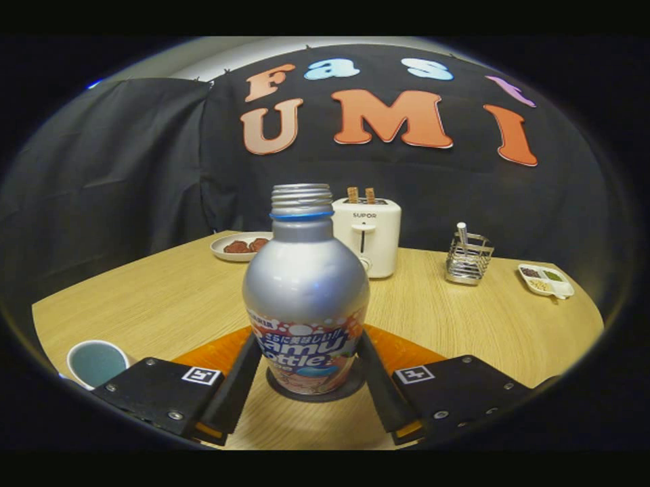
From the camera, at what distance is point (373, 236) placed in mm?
393

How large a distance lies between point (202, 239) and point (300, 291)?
0.788m

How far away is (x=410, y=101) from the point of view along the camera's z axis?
52.2 cm

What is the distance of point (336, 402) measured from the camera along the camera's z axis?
147 millimetres

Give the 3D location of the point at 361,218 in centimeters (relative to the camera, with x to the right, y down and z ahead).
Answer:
(6.6, -5.2, 38.8)

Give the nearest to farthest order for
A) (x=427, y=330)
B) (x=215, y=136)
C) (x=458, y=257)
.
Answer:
1. (x=427, y=330)
2. (x=458, y=257)
3. (x=215, y=136)

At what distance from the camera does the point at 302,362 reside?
104mm

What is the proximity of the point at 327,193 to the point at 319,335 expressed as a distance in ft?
0.250

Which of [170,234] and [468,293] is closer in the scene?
[468,293]

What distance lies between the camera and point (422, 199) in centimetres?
63.2

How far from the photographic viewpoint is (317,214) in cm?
9.6

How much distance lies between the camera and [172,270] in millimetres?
453

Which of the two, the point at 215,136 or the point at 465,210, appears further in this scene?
the point at 215,136

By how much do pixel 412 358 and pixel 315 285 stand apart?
2.77 inches

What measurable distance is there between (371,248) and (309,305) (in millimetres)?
325

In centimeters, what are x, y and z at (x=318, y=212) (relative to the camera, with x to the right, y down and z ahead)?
(-0.3, -1.6, 9.6)

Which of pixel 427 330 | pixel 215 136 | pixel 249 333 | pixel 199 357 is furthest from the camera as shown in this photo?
pixel 215 136

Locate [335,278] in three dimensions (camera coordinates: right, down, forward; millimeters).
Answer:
(5, 17, 95)

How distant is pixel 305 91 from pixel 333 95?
11.5 centimetres

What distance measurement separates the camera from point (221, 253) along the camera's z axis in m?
0.502

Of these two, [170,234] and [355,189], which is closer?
[355,189]

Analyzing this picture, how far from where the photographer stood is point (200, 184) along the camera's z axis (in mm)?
870

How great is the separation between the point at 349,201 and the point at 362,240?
0.137m
